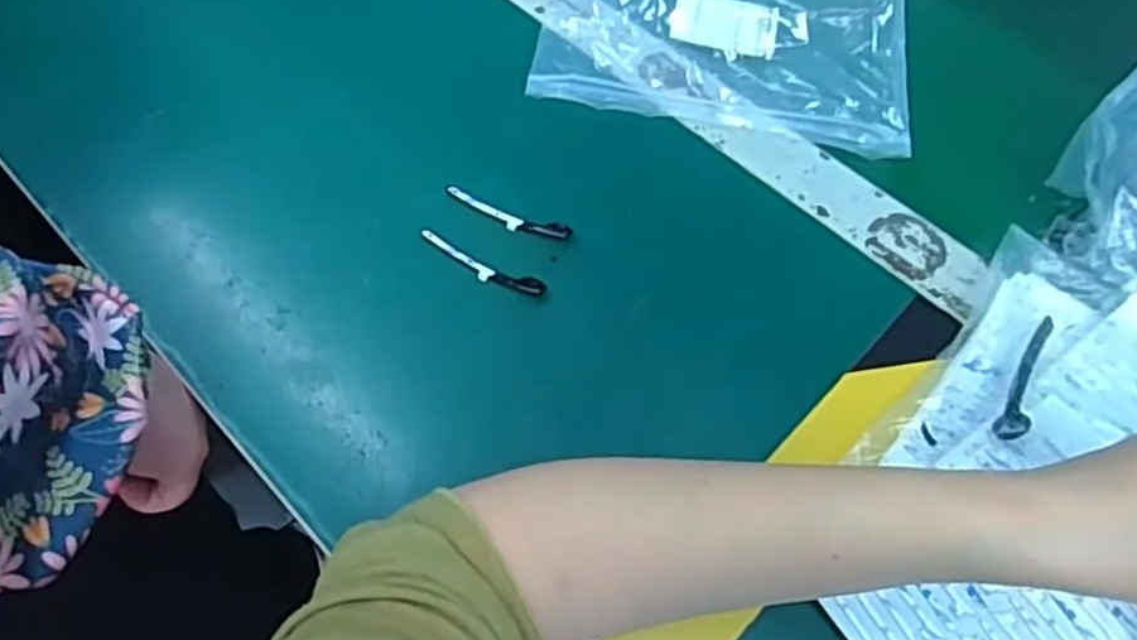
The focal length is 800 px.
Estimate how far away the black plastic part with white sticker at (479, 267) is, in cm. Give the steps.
Edges: (421, 237), (546, 294)
Physical span ≈ 7.3 cm
Apparent span = √((546 − 421)² + (294 − 237)²) = 137 px
Depth = focal length × physical span / apparent span = 800 × 7.3 / 137 = 42.6 cm
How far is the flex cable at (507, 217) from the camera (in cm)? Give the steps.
Edges: (446, 194), (572, 237)
Physical span ≈ 7.2 cm
Apparent span = √((572 − 446)² + (237 − 194)²) = 133 px
Depth = focal length × physical span / apparent span = 800 × 7.2 / 133 = 43.3 cm
